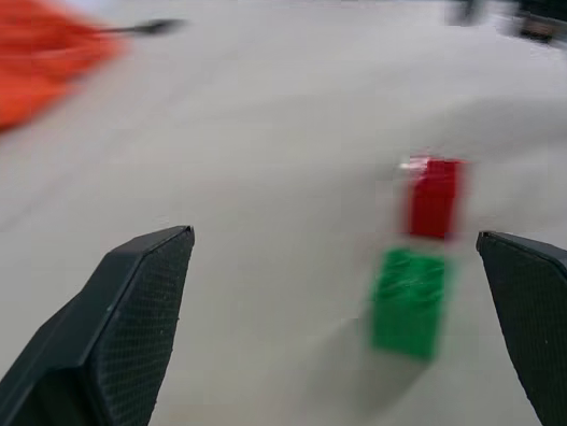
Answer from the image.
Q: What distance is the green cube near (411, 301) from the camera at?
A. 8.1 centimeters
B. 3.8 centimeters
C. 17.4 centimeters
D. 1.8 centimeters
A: C. 17.4 centimeters
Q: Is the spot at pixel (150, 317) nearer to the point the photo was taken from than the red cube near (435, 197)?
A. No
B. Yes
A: B. Yes
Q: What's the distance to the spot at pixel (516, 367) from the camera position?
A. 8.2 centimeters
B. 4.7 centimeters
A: A. 8.2 centimeters
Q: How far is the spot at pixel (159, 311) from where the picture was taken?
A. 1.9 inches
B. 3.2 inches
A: B. 3.2 inches
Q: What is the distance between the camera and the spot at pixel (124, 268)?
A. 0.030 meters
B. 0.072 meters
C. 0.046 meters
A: B. 0.072 meters
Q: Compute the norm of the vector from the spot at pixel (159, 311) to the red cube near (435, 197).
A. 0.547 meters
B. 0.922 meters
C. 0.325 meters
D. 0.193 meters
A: D. 0.193 meters
